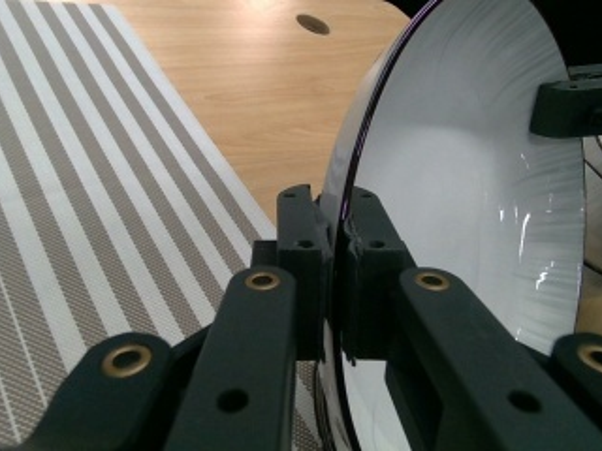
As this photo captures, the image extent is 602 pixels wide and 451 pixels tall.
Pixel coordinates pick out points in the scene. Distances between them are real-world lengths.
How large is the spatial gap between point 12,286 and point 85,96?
0.547ft

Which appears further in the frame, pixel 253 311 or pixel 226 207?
pixel 226 207

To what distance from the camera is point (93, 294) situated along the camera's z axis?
218 millimetres

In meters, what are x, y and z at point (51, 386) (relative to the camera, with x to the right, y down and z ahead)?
(-0.115, 0.074, 0.186)

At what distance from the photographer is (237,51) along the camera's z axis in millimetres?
430

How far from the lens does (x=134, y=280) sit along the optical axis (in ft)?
0.758

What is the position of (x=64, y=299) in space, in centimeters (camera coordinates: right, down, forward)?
(-12.4, 3.9, 21.1)

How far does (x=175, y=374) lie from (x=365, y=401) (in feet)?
0.216

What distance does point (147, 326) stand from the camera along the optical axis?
0.218 metres

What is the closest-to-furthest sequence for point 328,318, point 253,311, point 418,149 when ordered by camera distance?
point 253,311 → point 328,318 → point 418,149

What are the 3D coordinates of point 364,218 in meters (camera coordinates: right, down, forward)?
(0.015, -0.002, 0.096)

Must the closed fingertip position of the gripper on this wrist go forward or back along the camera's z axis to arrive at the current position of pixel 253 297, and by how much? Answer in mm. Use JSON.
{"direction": "back", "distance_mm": 41}

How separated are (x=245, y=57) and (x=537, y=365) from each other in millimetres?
432

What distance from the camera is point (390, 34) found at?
61.9 cm

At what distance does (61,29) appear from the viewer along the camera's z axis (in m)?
0.349

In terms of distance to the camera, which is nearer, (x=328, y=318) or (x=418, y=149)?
(x=328, y=318)

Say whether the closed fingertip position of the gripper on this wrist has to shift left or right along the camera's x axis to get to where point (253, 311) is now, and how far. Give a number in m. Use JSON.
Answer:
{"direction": "left", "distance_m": 0.017}

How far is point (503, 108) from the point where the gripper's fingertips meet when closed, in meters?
0.116

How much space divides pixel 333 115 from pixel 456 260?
0.893ft

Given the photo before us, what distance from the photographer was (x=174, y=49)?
0.390m

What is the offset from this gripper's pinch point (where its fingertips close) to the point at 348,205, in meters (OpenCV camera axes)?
(0.003, -0.006, -0.016)

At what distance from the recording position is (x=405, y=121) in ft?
0.498

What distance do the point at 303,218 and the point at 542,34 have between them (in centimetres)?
13.9

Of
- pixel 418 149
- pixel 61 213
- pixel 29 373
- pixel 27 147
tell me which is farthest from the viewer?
pixel 27 147

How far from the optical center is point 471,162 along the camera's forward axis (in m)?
0.180

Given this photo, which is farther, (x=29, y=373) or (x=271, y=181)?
(x=271, y=181)

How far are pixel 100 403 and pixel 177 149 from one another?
0.909 feet
